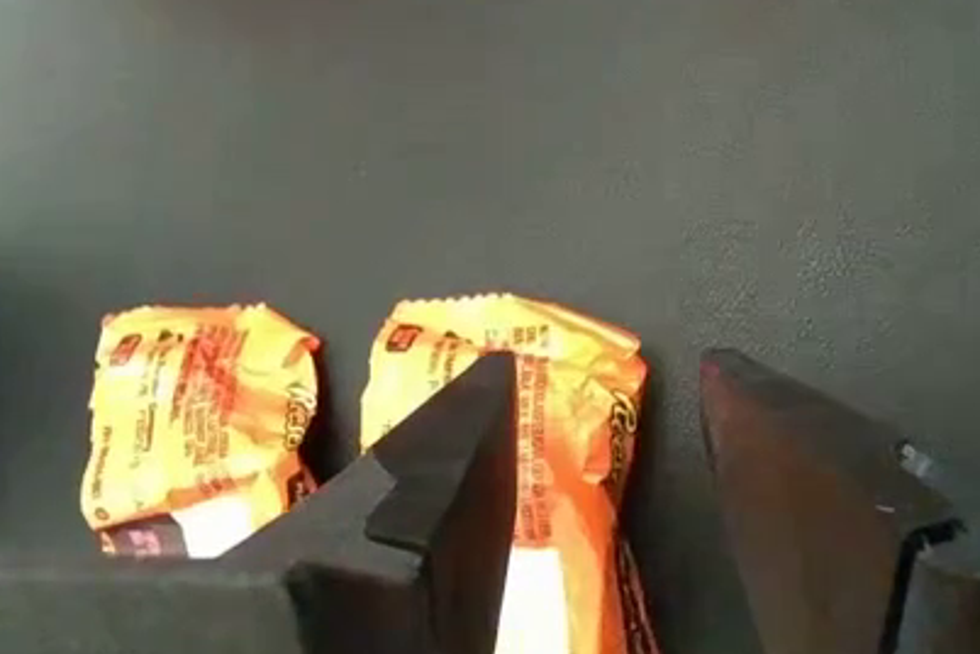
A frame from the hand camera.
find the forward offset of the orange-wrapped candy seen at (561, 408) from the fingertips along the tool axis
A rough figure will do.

Around 1 cm to go.

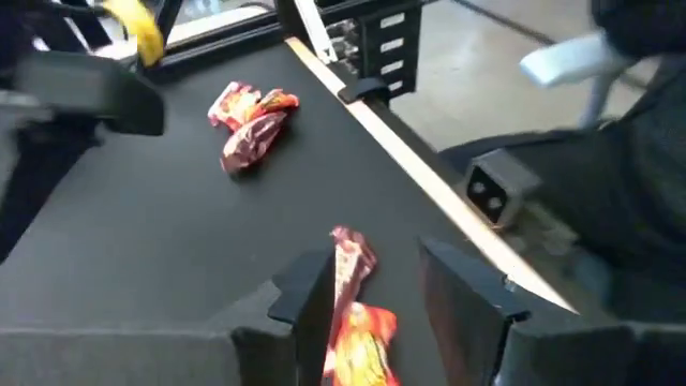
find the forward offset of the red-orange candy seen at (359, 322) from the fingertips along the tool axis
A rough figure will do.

Around 9 cm to go.

